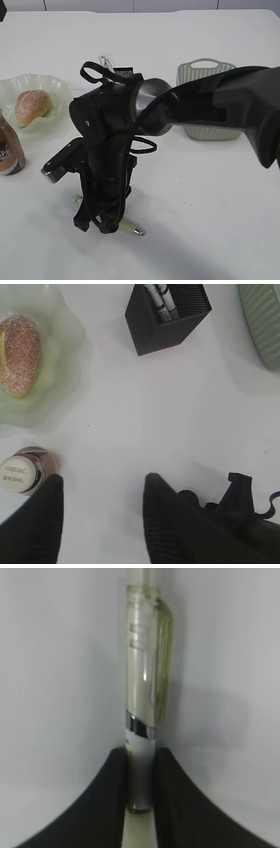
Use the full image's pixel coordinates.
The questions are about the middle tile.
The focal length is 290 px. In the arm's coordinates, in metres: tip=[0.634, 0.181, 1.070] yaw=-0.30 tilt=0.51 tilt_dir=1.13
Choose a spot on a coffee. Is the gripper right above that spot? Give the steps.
Coffee: pixel (19, 472)
Going straight down, the gripper lands at: (84, 469)
Gap right in the image: about -0.061 m
Gap up in the image: about 0.002 m
Image right, in the arm's axes = (cos(yaw), sin(yaw)) = (cos(-0.30), sin(-0.30)) = (0.955, -0.296)
Image up, in the arm's axes = (-sin(yaw), cos(yaw)) = (0.296, 0.955)
Move = gap right * image right + gap up * image up = -0.061 * (0.955, -0.296) + 0.002 * (0.296, 0.955) = (-0.058, 0.020) m
Goal = tip + move = (0.634, 0.181) + (-0.058, 0.020) = (0.576, 0.201) m
Distance to move = sqrt((-0.058)^2 + 0.020^2) = 0.061 m
Lined up (within 0.02 m)? 0.061 >= 0.02, so no
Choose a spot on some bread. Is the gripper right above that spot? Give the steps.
Bread: pixel (15, 355)
Going straight down, the gripper lands at: (84, 469)
Gap right in the image: about -0.091 m
Gap up in the image: about 0.145 m
Image right, in the arm's axes = (cos(yaw), sin(yaw)) = (cos(-0.30), sin(-0.30)) = (0.955, -0.296)
Image up, in the arm's axes = (-sin(yaw), cos(yaw)) = (0.296, 0.955)
Move = gap right * image right + gap up * image up = -0.091 * (0.955, -0.296) + 0.145 * (0.296, 0.955) = (-0.044, 0.165) m
Goal = tip + move = (0.634, 0.181) + (-0.044, 0.165) = (0.590, 0.346) m
Distance to move = sqrt((-0.044)^2 + 0.165^2) = 0.171 m
Lined up (within 0.02 m)? 0.171 >= 0.02, so no
